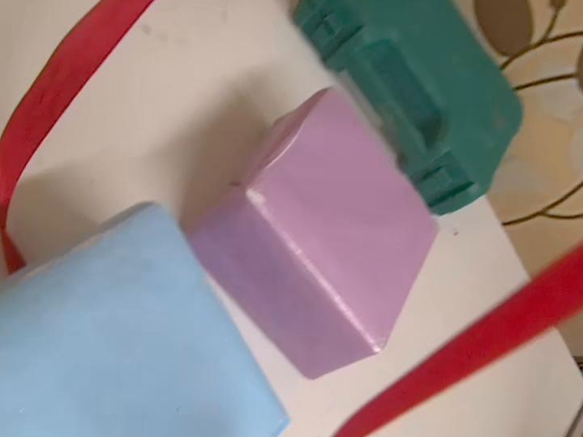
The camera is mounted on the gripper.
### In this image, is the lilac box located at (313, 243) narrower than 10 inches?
yes

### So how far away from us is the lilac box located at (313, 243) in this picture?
13.0 inches

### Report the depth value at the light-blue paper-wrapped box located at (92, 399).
9.1 inches

